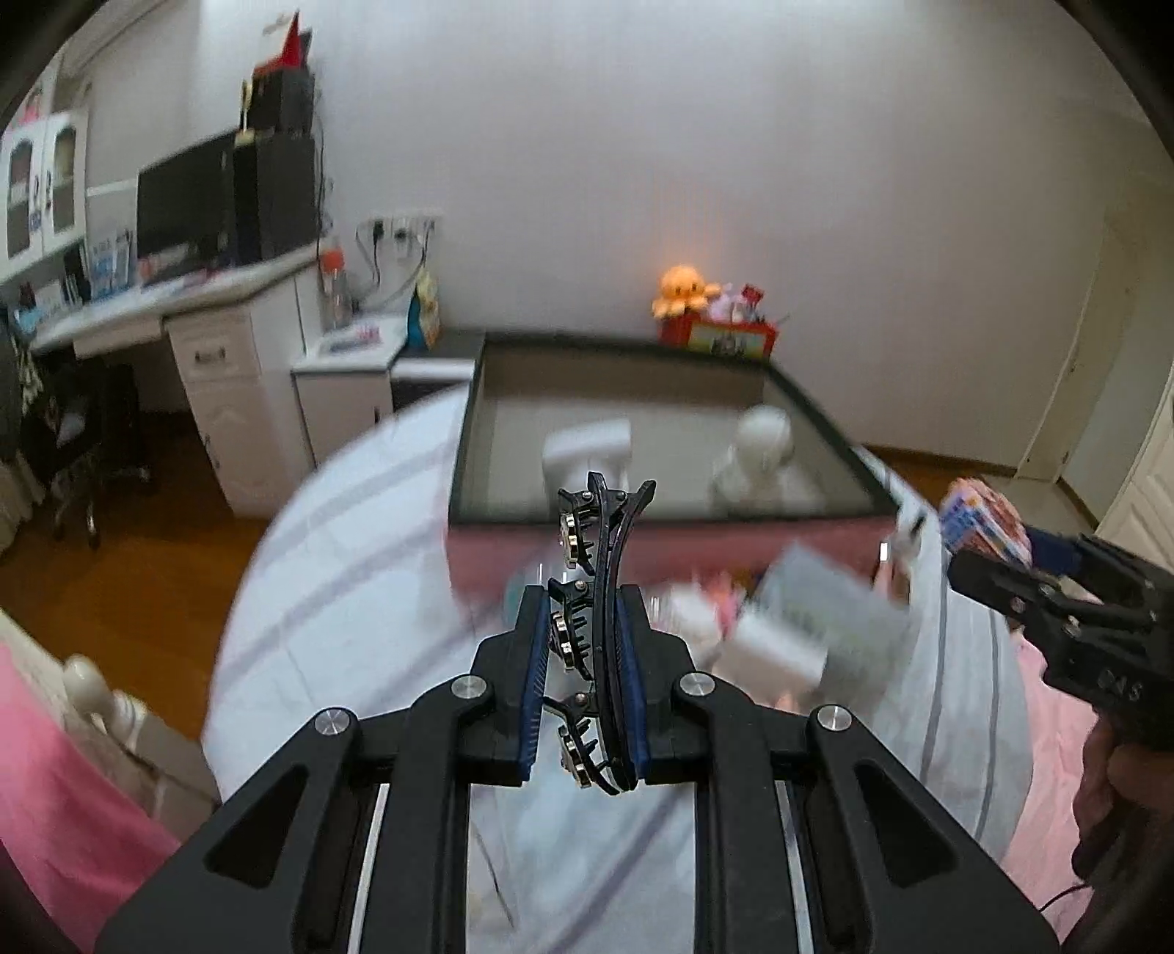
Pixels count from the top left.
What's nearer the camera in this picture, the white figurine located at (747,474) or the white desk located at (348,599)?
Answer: white desk
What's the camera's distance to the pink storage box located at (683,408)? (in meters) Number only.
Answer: 0.422
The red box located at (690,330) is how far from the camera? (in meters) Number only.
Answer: 1.248
